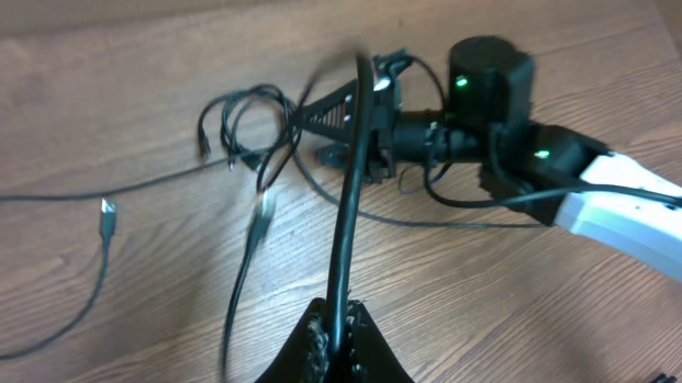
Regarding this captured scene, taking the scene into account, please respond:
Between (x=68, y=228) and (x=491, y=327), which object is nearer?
(x=68, y=228)

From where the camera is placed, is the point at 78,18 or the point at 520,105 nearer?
the point at 520,105

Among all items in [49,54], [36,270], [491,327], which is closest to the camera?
[36,270]

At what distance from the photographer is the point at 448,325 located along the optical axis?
1.614 feet

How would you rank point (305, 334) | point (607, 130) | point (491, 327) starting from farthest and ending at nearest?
point (607, 130), point (491, 327), point (305, 334)

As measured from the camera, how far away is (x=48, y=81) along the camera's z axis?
40.5 cm

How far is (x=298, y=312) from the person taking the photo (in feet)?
1.44

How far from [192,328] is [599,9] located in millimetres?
906

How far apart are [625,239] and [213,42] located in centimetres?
49.7

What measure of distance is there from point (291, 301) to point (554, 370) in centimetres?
40.9

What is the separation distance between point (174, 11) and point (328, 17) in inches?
8.26

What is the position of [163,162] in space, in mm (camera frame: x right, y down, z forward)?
(-213, -34, 425)

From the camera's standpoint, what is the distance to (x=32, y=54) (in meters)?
0.41

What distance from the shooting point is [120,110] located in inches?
16.59

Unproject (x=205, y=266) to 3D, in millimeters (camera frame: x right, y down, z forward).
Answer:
(-159, 88, 419)

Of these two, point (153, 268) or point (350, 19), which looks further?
point (350, 19)

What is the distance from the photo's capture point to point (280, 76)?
48.6 centimetres

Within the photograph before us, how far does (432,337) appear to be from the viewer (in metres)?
0.48

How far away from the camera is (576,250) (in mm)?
577

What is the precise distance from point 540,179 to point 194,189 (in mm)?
370

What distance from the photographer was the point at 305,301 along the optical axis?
44.3cm

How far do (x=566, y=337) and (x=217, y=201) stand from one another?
1.803 feet

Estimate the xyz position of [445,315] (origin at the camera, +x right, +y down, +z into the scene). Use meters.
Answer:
(0.144, 0.172, 0.493)
